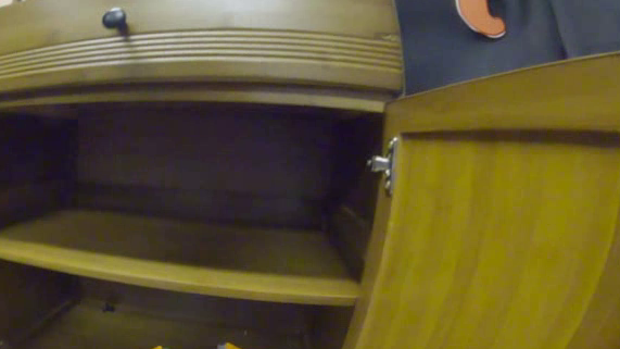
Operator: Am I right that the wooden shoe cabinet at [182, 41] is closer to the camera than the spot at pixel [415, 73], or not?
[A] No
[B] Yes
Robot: B
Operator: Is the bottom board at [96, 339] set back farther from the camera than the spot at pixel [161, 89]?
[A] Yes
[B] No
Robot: A
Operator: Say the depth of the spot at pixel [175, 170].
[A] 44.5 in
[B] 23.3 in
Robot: B
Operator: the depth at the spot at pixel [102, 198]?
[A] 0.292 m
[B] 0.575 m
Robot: B
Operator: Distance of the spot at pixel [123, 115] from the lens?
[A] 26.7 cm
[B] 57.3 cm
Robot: B
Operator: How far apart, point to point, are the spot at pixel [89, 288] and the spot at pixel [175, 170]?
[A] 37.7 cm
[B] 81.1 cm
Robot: A
